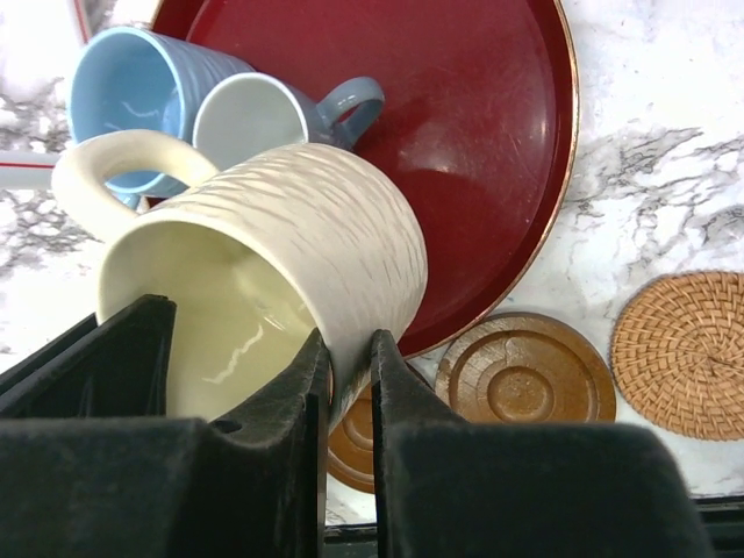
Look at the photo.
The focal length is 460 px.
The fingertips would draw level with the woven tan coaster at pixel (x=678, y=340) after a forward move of 5.7 cm.
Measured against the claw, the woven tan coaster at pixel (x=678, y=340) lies right.
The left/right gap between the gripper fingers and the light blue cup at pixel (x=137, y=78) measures 14.5 cm left.
